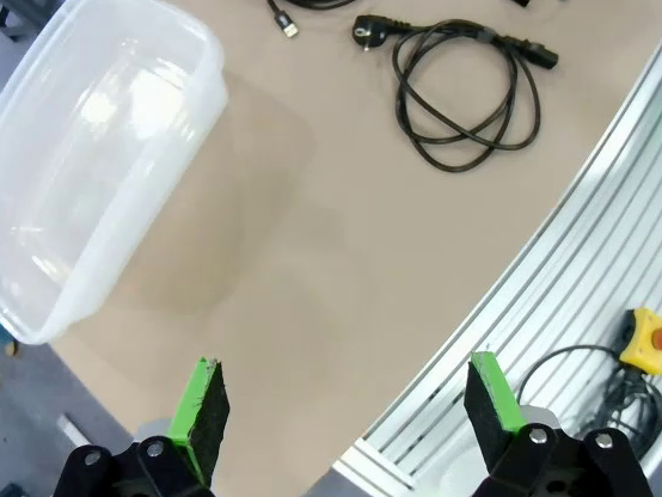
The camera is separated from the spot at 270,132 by 43.5cm.
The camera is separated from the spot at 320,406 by 42.1cm.
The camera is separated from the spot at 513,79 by 41.0cm.
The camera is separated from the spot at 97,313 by 44.2cm.
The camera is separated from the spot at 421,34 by 42.6cm.
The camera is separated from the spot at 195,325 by 43.3cm.
